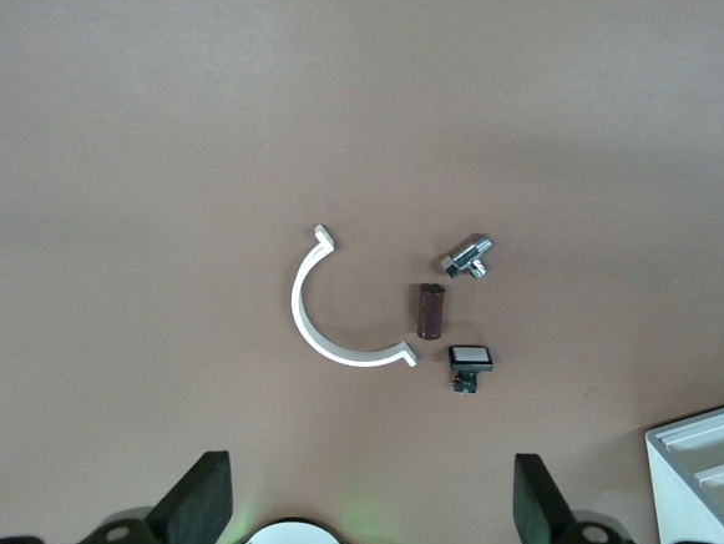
end effector approach distance the white curved clamp: 41 cm
